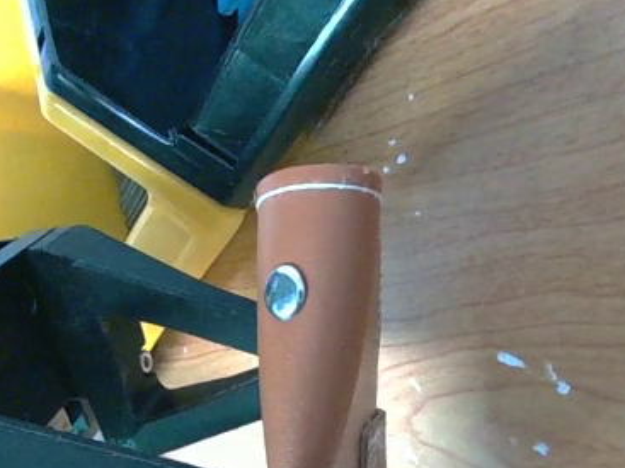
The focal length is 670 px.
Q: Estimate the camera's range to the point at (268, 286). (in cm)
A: 8.2
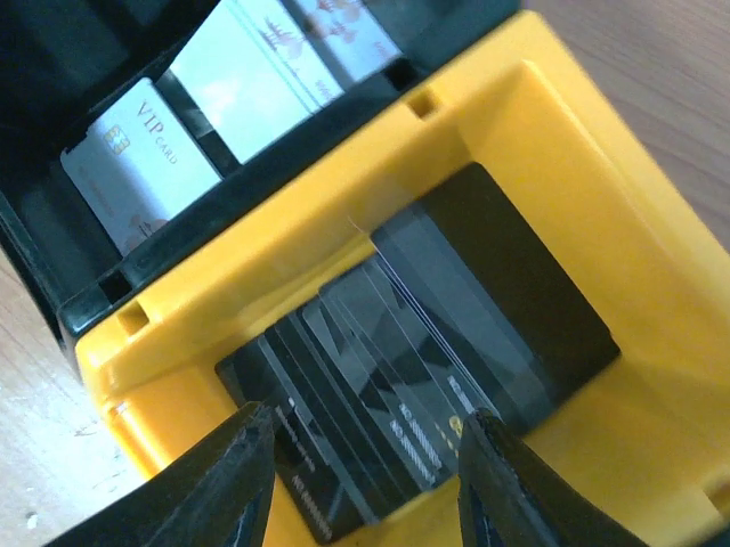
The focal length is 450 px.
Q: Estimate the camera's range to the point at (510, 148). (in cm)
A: 14.1
